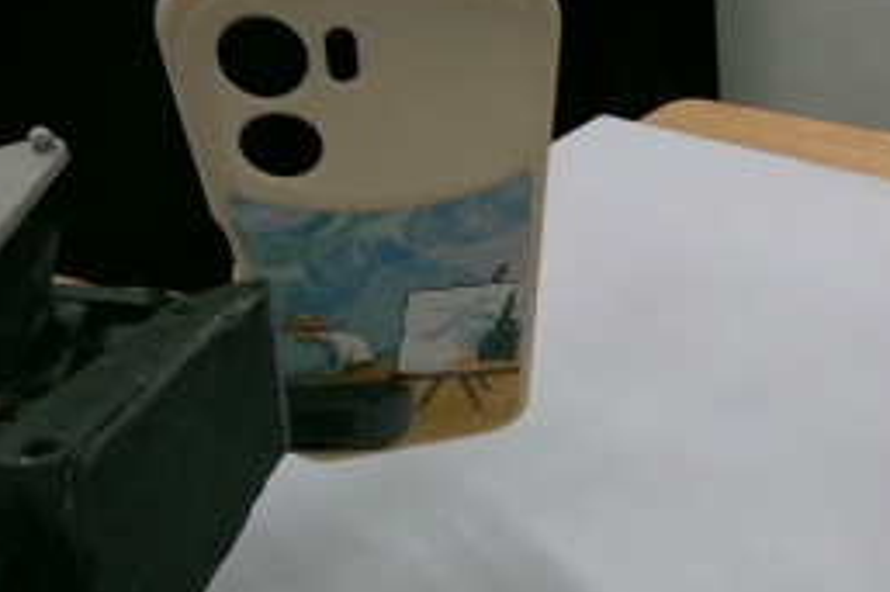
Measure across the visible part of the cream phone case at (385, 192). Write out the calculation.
Real size ≈ 7.9 cm
Opposite edges: (206, 192), (541, 192)
Size in the image = 541 − 206 = 335 px
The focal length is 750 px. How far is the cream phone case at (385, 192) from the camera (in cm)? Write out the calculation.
Distance from the camera = focal length × real size / size in the image = 750 × 7.9 / 335 = 17.7 cm
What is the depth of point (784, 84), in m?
1.738
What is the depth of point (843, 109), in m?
1.659
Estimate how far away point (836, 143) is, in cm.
55.6
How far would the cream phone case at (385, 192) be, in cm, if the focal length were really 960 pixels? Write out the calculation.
Distance from the camera = focal length × real size / size in the image = 960 × 7.9 / 335 = 22.6 cm
